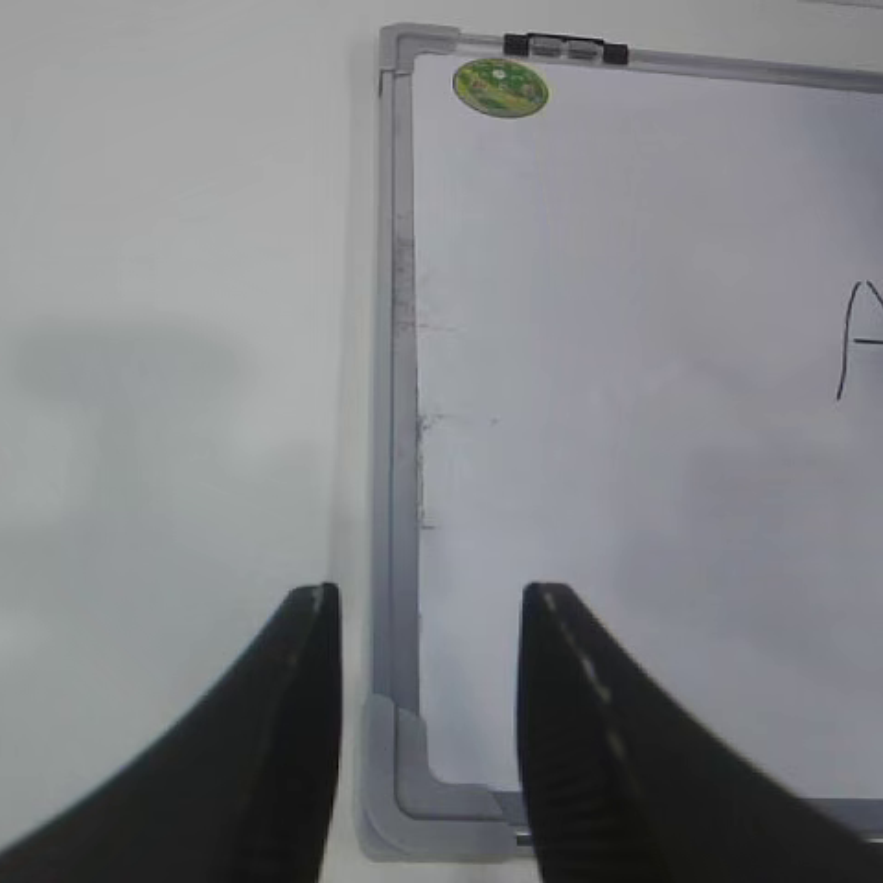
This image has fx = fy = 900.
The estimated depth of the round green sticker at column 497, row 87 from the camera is 477 mm.
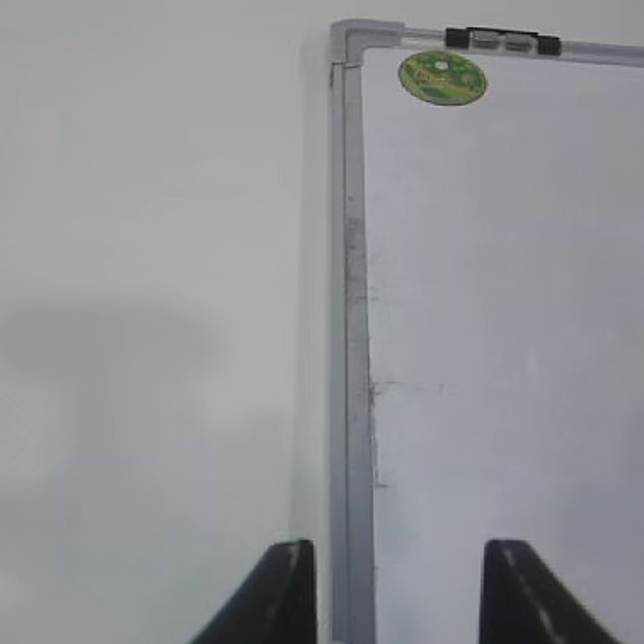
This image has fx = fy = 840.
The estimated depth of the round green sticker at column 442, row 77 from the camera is 478 mm.
